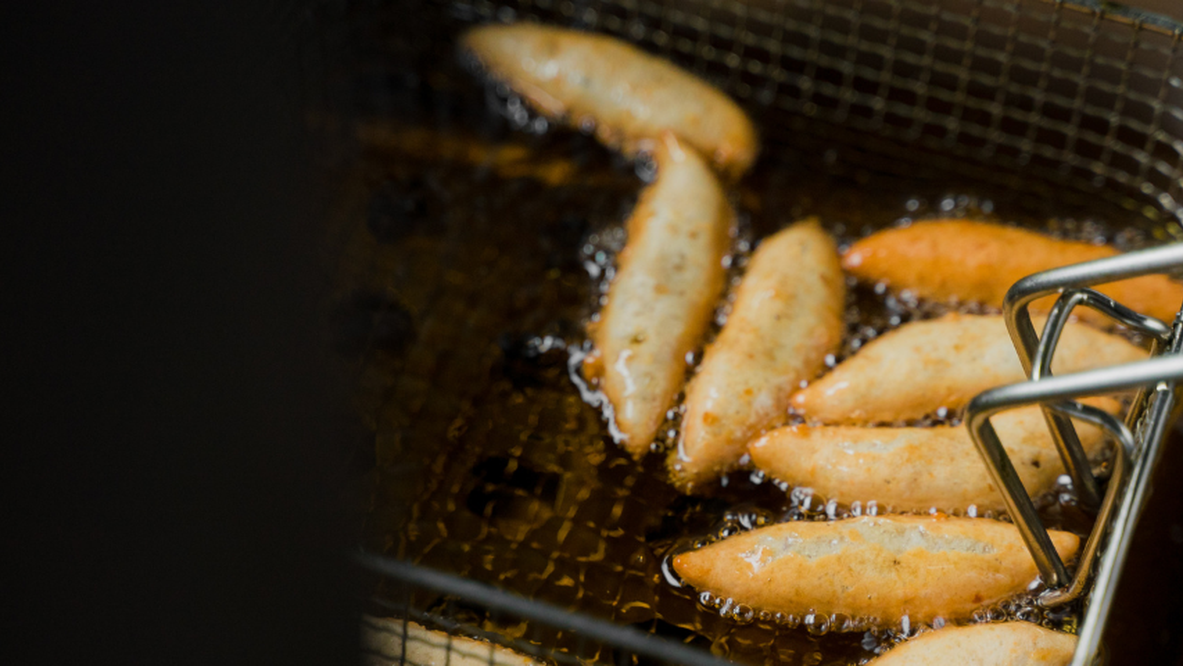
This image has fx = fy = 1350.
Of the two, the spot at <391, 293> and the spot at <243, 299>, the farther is the spot at <391, 293>.
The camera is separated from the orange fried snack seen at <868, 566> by 390 millimeters.
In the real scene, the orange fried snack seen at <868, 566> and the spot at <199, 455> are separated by 273 millimeters, point to point.
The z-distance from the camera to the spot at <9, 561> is 146 millimeters.
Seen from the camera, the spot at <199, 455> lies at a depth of 152 millimeters.
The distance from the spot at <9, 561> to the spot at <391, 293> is 363 millimeters.
